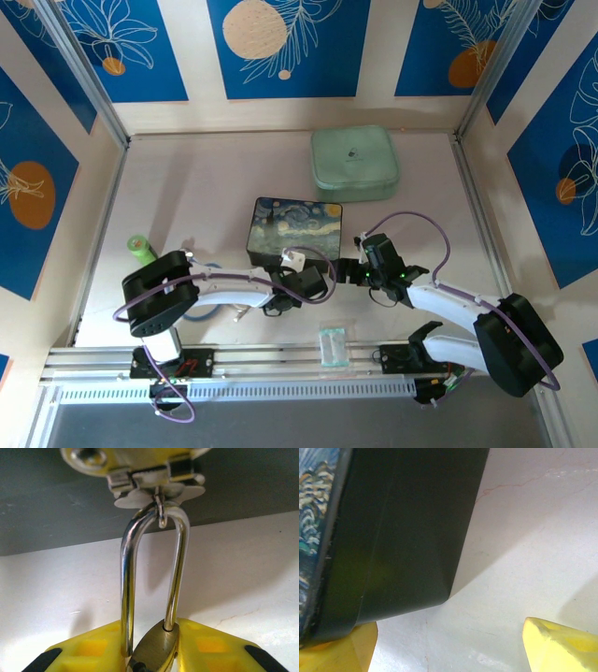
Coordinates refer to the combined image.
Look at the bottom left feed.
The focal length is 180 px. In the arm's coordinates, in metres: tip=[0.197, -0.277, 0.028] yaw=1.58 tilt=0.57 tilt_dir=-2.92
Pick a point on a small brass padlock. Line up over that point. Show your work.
Small brass padlock: at (158, 646)
Going straight down, the gripper lands at: (153, 626)
Error right in the picture ≈ 0.004 m
Error up in the picture ≈ -0.003 m
Picture right, in the arm's axes = (cos(yaw), sin(yaw)) = (cos(1.58), sin(1.58)) = (-0.009, 1.000)
Picture up, in the arm's axes = (-sin(yaw), cos(yaw)) = (-1.000, -0.009)
Move = error right × picture right + error up × picture up = 0.004 × (-0.009, 1.000) + (-0.003) × (-1.000, -0.009) = (0.003, 0.004) m
Goal = tip + move = (0.197, -0.277) + (0.003, 0.004) = (0.200, -0.273) m
Distance to move = √(0.003² + 0.004²) = 0.005 m
Lined up already (within 0.02 m)? 0.005 < 0.02, so yes
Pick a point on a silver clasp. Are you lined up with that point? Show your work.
Silver clasp: at (149, 478)
Going straight down, the gripper lands at: (153, 626)
Error right in the picture ≈ 0.007 m (measured parallel to the ground, though from here the point appears left of the landing spot)
Error up in the picture ≈ 0.049 m
Picture right, in the arm's axes = (cos(yaw), sin(yaw)) = (cos(1.58), sin(1.58)) = (-0.009, 1.000)
Picture up, in the arm's axes = (-sin(yaw), cos(yaw)) = (-1.000, -0.009)
Move = error right × picture right + error up × picture up = 0.007 × (-0.009, 1.000) + 0.049 × (-1.000, -0.009) = (-0.049, 0.007) m
Goal = tip + move = (0.197, -0.277) + (-0.049, 0.007) = (0.148, -0.270) m
Distance to move = √((-0.049)² + 0.007²) = 0.049 m
Lined up (within 0.02 m)? 0.049 ≥ 0.02, so no
